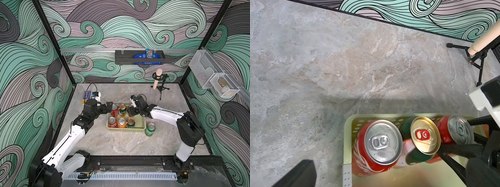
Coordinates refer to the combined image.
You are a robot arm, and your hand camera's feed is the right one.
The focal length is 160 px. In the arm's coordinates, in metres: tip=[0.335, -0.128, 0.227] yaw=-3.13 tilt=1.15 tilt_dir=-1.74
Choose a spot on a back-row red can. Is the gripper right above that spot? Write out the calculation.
Back-row red can: pixel (457, 129)
Going straight down, the gripper lands at: (348, 186)
Gap right in the picture ~ 0.163 m
Gap up in the picture ~ 0.077 m
Picture right, in the arm's axes = (cos(yaw), sin(yaw)) = (cos(-3.13), sin(-3.13)) = (-1.000, -0.012)
Picture up, in the arm's axes = (-sin(yaw), cos(yaw)) = (0.012, -1.000)
Move = gap right * picture right + gap up * picture up = 0.163 * (-1.000, -0.012) + 0.077 * (0.012, -1.000) = (-0.162, -0.079) m
New position = tip + move = (0.335, -0.128) + (-0.162, -0.079) = (0.173, -0.207) m
Distance to move = sqrt((-0.162)**2 + (-0.079)**2) = 0.180 m
Lined up (within 0.02 m)? 0.180 >= 0.02, so no
